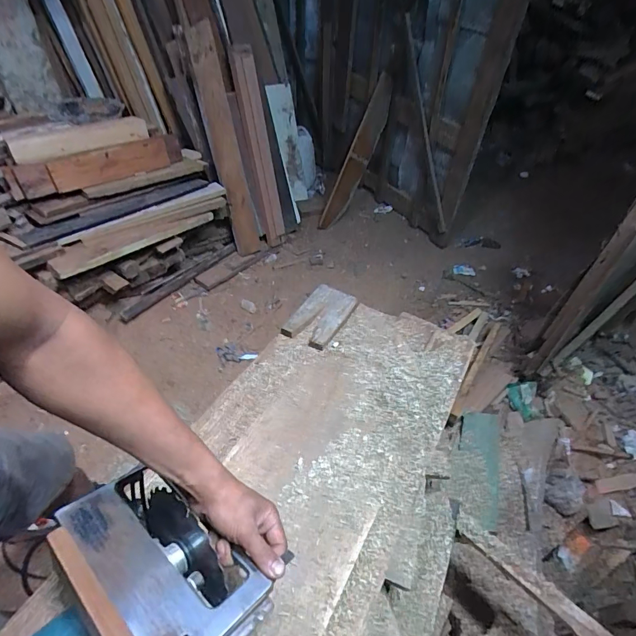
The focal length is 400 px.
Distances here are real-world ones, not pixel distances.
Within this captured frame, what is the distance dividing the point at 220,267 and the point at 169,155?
56.8 cm

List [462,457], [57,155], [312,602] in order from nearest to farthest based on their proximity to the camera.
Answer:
[312,602], [462,457], [57,155]

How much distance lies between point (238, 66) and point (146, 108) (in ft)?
1.707

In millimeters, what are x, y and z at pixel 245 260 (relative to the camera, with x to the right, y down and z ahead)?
(-392, -310, 2129)

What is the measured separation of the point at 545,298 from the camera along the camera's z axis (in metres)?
2.127

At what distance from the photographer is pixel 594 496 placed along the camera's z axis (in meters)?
1.359

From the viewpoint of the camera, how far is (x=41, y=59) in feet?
5.639

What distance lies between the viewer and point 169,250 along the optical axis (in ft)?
5.843

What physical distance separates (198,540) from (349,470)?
11.65 inches

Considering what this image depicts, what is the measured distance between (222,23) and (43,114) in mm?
917

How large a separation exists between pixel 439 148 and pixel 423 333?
63.59 inches

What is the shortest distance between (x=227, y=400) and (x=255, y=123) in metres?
1.570

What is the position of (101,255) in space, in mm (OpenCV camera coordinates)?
(-846, -245, 1547)

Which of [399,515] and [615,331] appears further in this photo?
[615,331]

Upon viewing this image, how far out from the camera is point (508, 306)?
204.7 centimetres

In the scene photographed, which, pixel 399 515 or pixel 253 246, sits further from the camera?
pixel 253 246

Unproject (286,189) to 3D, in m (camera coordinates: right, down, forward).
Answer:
(-0.181, -0.729, 2.239)

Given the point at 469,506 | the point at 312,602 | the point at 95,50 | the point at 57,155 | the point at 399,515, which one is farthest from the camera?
the point at 95,50

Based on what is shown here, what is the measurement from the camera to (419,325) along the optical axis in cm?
104.8

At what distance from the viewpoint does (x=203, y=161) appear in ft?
6.388

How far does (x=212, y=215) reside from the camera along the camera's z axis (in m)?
1.845

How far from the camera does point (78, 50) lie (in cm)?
190.4

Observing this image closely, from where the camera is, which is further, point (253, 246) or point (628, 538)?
point (253, 246)
